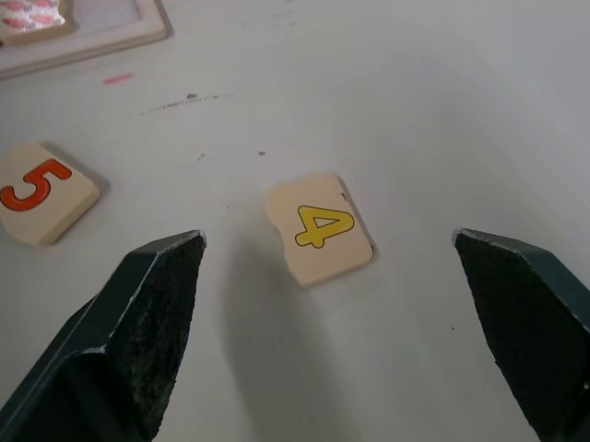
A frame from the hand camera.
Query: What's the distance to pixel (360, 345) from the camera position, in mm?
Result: 107 mm
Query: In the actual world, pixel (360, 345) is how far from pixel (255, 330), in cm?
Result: 3.2 cm
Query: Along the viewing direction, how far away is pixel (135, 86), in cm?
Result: 14.4 cm
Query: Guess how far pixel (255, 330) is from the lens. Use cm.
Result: 10.7 cm
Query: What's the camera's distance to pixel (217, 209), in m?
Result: 0.123 m
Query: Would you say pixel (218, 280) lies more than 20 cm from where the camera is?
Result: no
